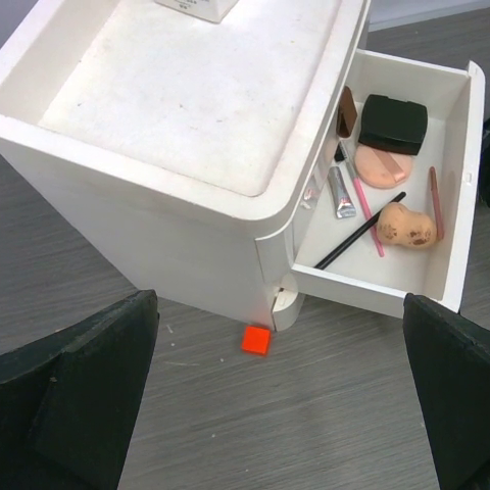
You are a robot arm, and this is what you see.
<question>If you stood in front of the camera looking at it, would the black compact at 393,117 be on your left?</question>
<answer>yes</answer>
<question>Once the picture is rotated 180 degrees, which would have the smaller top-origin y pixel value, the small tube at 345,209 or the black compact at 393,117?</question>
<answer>the small tube</answer>
